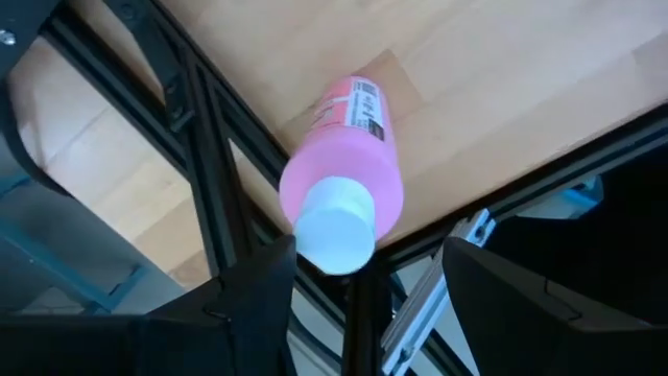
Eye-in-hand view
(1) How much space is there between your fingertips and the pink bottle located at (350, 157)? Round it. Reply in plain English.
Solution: Approximately 4 cm.
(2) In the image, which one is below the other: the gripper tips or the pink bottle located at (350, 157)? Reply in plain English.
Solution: In the image, the gripper tips are below the pink bottle located at (350, 157).
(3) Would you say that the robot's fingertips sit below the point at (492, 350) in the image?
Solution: No.
